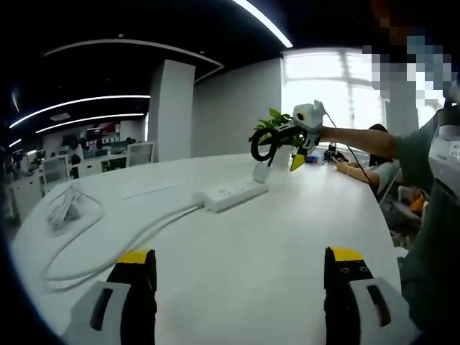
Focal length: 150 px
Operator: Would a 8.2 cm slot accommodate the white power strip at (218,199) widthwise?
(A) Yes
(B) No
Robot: A
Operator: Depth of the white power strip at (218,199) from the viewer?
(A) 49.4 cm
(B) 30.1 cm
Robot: B
